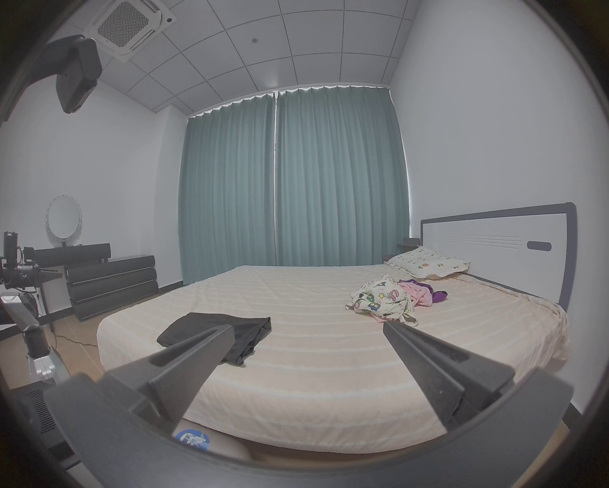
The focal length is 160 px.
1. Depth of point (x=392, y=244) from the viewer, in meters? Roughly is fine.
1.90 m
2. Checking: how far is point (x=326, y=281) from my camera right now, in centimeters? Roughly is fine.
112 cm
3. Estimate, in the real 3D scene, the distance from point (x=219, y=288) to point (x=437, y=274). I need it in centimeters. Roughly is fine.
144 cm
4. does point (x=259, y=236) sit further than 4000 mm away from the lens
no
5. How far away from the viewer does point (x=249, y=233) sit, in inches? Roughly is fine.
83 in
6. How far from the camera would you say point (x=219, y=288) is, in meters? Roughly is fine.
0.98 m
